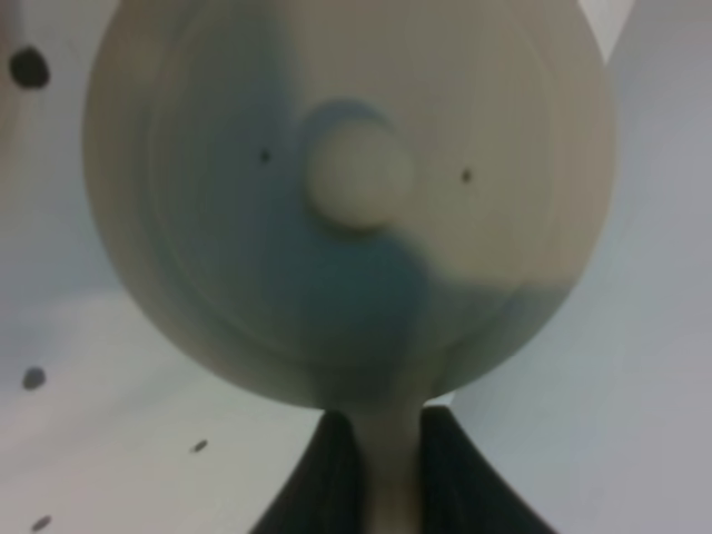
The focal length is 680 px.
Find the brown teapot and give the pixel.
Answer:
[356, 213]

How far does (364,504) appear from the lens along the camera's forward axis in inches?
4.16

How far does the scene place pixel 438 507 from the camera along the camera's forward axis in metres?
0.092

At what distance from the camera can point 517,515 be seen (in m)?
0.081

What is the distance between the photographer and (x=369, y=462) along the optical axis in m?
0.107

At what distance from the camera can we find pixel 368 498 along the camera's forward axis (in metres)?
0.107

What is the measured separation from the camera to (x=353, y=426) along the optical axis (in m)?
0.108

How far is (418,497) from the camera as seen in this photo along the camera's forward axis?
0.109 m
